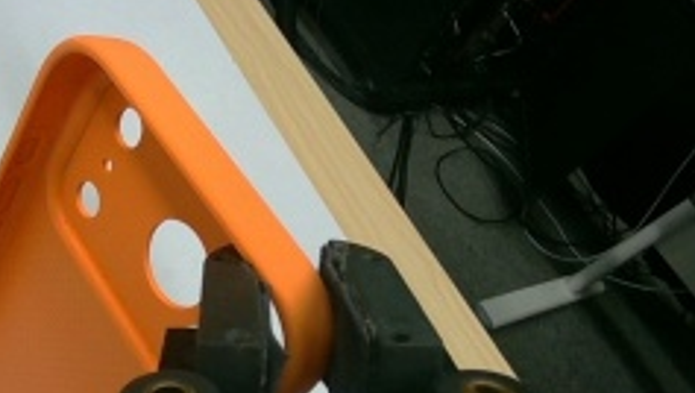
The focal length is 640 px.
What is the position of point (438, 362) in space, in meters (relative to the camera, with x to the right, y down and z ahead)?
(0.010, 0.019, 0.073)

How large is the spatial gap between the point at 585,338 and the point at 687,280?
259mm

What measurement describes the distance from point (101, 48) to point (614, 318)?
6.120ft

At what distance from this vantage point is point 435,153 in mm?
1826

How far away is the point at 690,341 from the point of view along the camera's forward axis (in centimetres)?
188.8

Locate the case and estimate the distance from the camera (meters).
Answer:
(60,303), 0.122 meters

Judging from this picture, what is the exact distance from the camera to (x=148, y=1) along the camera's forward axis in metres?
0.510

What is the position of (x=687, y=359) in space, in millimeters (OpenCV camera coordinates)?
(892, 441, 1829)

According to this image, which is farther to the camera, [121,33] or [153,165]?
[121,33]

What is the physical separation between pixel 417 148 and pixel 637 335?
2.467 feet

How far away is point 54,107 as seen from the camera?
9.9 centimetres

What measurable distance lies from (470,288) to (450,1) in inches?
26.31

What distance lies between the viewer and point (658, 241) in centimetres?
157.4

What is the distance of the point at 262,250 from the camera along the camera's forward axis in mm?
83

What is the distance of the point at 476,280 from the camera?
157.6 centimetres

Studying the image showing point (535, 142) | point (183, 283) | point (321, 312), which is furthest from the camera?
point (535, 142)

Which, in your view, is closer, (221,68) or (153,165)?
(153,165)

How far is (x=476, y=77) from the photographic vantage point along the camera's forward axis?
197.8 centimetres
